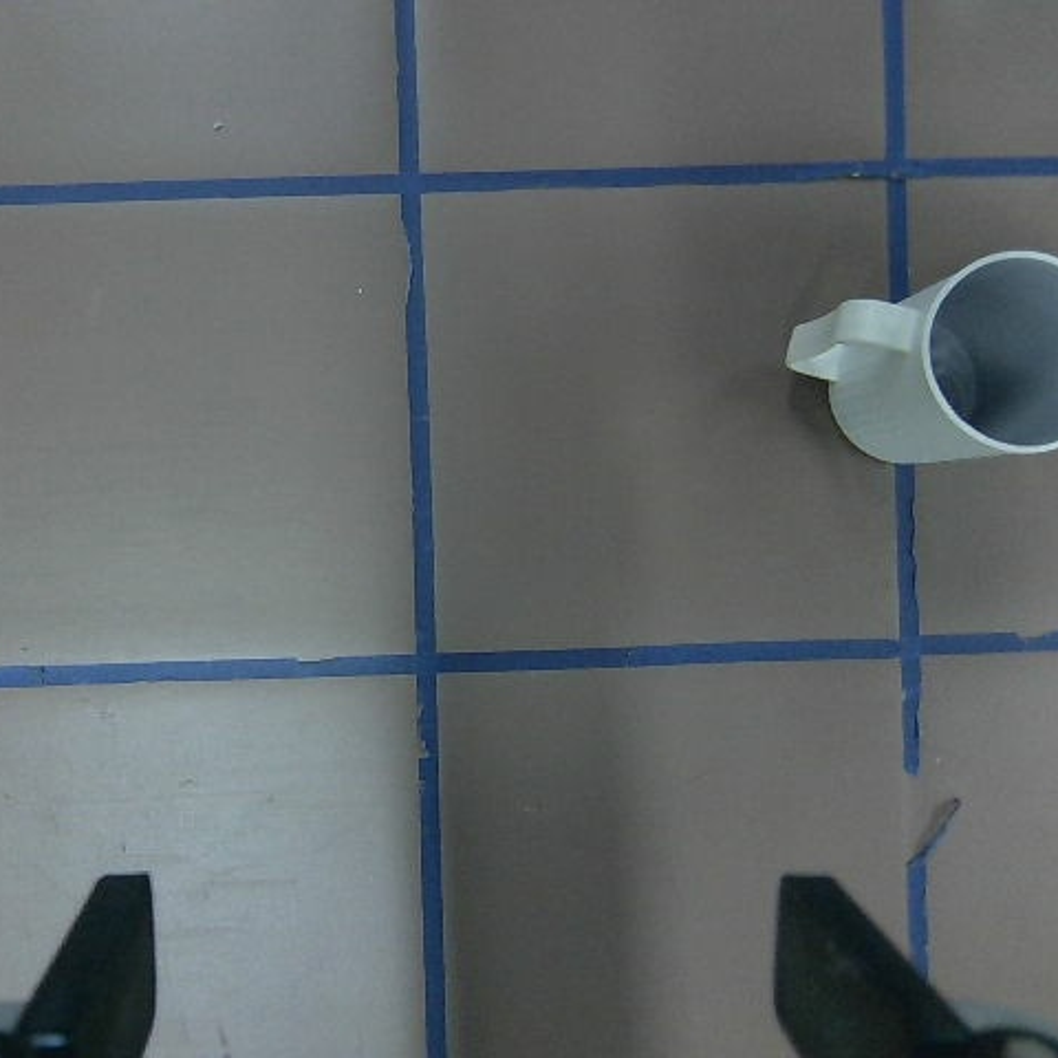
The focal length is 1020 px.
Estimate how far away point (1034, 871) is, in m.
0.507
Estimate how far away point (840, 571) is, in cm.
50.8
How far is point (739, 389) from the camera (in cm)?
50.9
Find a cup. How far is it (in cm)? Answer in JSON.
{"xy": [957, 373], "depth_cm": 50.1}
